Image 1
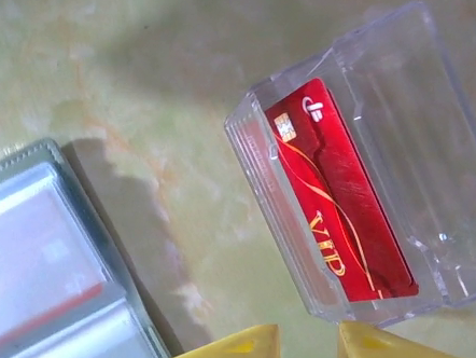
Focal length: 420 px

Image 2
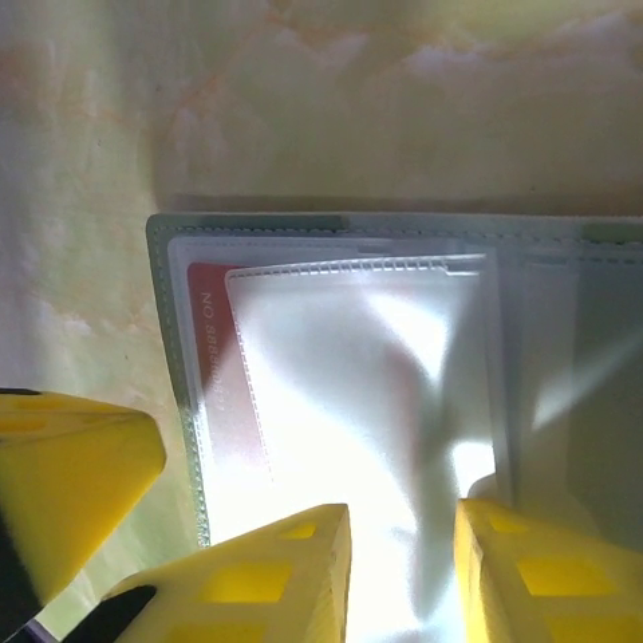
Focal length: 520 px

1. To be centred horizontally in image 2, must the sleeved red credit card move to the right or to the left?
right
